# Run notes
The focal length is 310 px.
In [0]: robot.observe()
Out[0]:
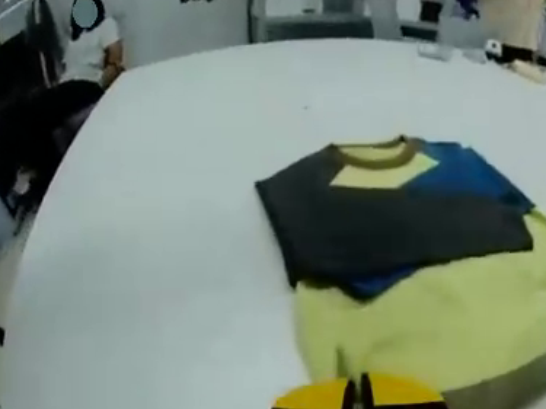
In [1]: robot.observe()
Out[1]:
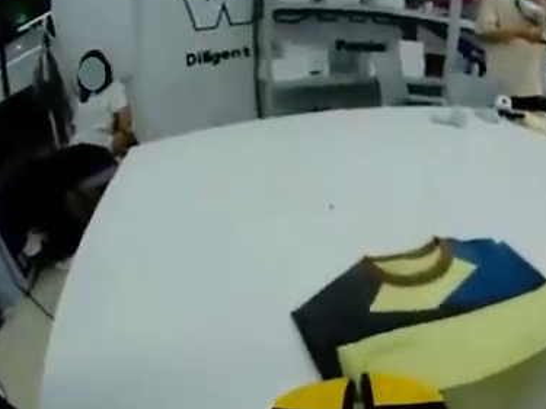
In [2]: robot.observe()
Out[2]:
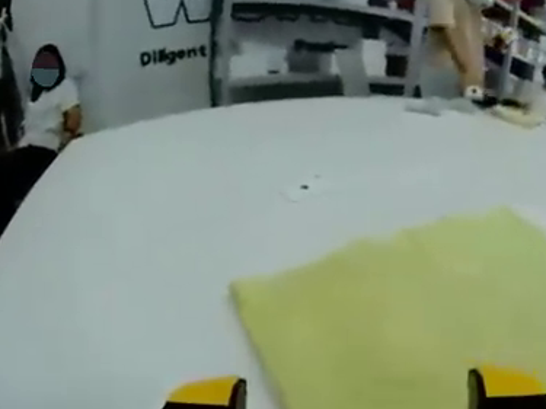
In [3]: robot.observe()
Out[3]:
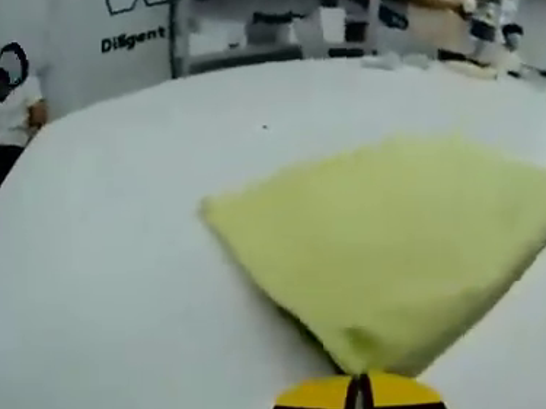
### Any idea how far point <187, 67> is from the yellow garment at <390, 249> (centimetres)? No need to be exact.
193 centimetres.

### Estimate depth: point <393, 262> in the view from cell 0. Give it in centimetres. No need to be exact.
26 centimetres.

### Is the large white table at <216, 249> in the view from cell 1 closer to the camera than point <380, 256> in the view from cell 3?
Nope.

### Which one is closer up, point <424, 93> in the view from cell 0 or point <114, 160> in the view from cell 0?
Point <114, 160> in the view from cell 0.

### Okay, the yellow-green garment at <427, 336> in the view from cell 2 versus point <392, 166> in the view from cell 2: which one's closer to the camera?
The yellow-green garment at <427, 336> in the view from cell 2.

